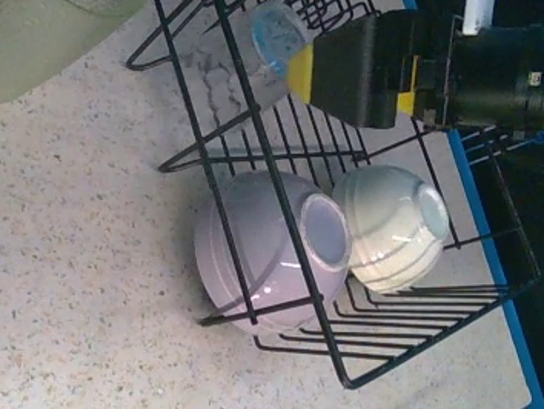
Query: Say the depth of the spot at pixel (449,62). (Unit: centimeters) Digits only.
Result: 33.7
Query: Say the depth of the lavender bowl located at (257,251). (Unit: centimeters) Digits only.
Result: 36.5
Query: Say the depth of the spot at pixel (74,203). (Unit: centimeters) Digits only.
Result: 35.6
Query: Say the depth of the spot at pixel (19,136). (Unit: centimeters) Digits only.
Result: 34.3
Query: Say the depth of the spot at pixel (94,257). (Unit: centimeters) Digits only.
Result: 35.5
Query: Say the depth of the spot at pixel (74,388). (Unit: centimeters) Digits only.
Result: 31.7
